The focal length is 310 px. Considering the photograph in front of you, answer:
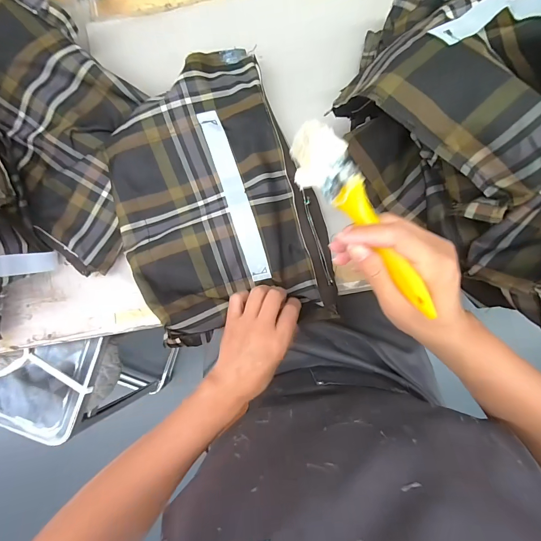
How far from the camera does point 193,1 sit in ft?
1.337

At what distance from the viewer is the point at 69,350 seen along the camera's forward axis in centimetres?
66.6

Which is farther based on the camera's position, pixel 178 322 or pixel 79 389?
pixel 79 389

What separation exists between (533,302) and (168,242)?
34.6 centimetres

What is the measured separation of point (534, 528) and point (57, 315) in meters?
0.497

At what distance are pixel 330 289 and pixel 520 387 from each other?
0.187 m

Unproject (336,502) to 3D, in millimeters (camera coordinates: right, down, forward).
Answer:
(42, 150, 198)

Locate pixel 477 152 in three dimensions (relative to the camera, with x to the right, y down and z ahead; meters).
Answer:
(0.158, -0.090, 0.234)

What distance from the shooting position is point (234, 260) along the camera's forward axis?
0.366 metres

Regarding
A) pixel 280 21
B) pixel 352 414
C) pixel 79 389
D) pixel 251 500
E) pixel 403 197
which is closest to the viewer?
pixel 251 500

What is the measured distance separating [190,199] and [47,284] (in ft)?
0.752

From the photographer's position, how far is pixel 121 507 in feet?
0.899

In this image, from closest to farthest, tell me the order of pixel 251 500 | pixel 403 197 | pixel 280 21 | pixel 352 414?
pixel 251 500 < pixel 352 414 < pixel 403 197 < pixel 280 21

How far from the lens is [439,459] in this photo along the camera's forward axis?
0.212 m

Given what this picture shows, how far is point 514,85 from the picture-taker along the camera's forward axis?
211 millimetres

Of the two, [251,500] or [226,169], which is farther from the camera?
[226,169]

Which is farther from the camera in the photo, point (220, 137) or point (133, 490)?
point (220, 137)

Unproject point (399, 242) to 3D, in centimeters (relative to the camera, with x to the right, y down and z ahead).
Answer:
(8.9, -2.0, 21.4)

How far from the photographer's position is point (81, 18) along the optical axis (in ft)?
1.368

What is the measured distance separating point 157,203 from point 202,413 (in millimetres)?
240

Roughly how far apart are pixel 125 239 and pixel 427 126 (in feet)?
1.054

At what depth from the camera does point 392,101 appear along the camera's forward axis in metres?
0.240

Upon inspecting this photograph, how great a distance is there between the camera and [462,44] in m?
0.236
